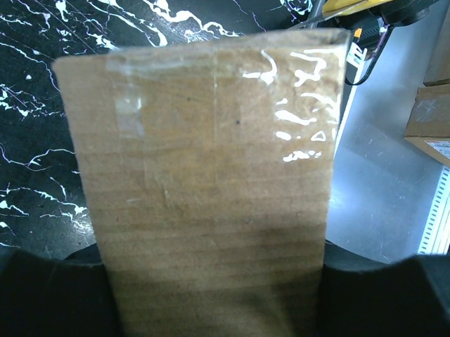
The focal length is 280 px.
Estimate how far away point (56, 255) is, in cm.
30.7
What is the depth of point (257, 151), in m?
0.06
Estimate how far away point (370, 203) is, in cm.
52.3
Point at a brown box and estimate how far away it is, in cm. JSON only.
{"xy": [429, 124], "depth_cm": 51.3}
